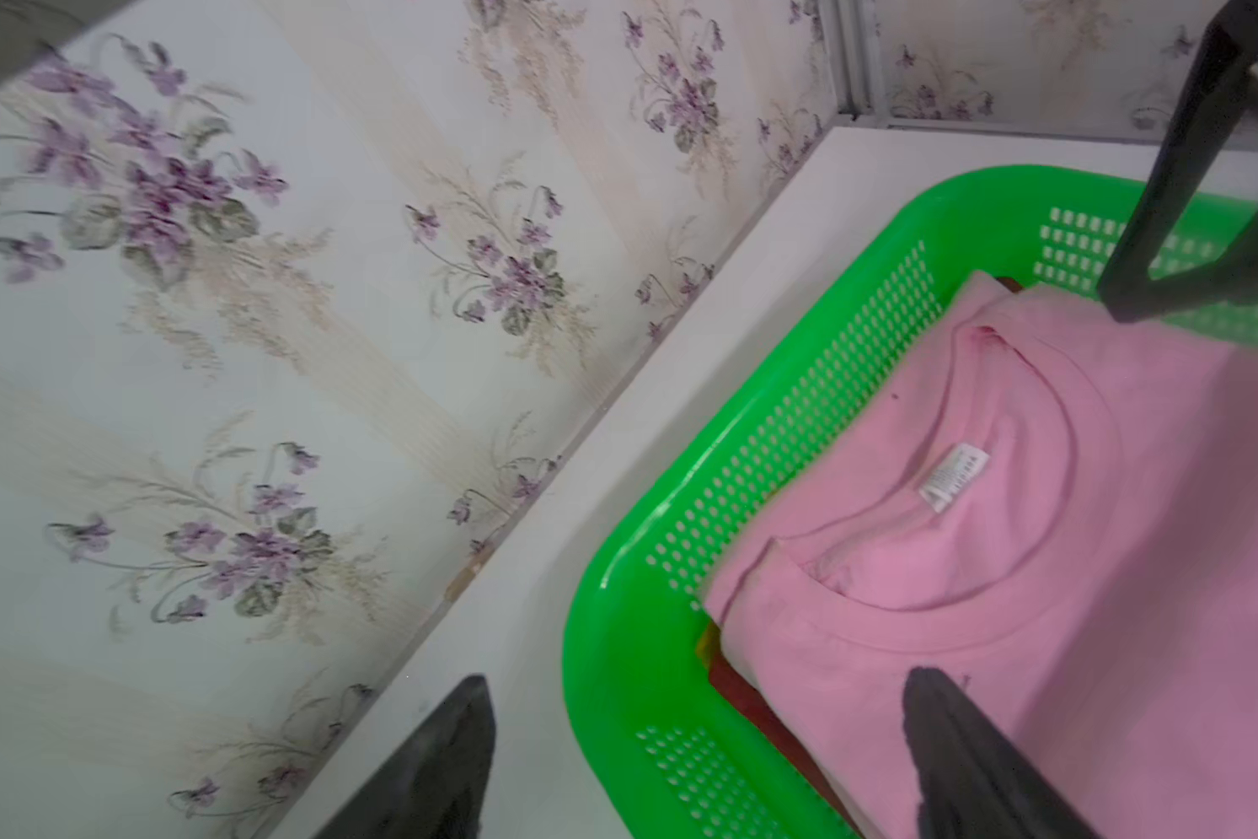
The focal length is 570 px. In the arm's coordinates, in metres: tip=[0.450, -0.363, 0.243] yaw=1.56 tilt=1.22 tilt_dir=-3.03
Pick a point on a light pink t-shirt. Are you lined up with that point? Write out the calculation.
Light pink t-shirt: at (1167, 590)
Spot straight below the gripper: (854, 825)
Offset right in the image ≈ 0.139 m
Offset up in the image ≈ 0.067 m
Image right, in the arm's axes = (cos(yaw), sin(yaw)) = (cos(1.56), sin(1.56)) = (0.011, 1.000)
Image up, in the arm's axes = (-sin(yaw), cos(yaw)) = (-1.000, 0.011)
Move = offset right × image right + offset up × image up = 0.139 × (0.011, 1.000) + 0.067 × (-1.000, 0.011) = (-0.065, 0.140) m
Target = tip + move = (0.450, -0.363) + (-0.065, 0.140) = (0.385, -0.223) m
Length of the move = √((-0.065)² + 0.140²) = 0.154 m
Lined up (within 0.02 m)? 0.154 ≥ 0.02, so no
